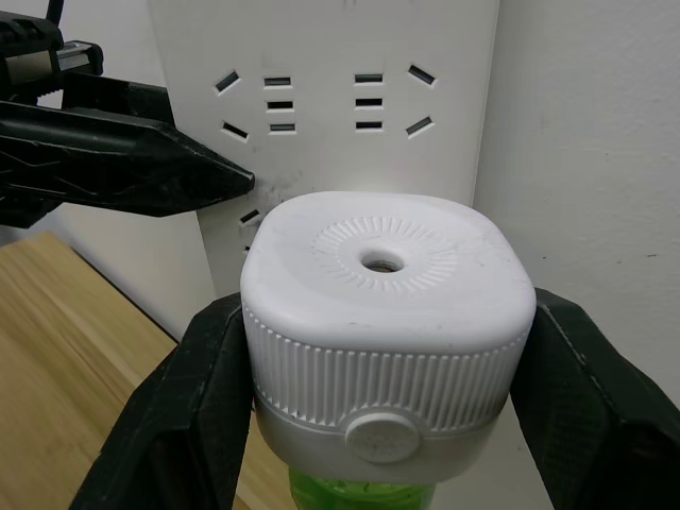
the mosquito repellent heater at pixel (387, 320) distance from lens:
0.066 m
the spot at pixel (349, 264)-the spot at pixel (163, 29) closer to camera:
the spot at pixel (349, 264)
sensor-to-green liquid bottle at pixel (350, 493) distance:
0.096 m
camera range gap the spot at pixel (358, 224) over the spot at pixel (601, 361):
0.030 m
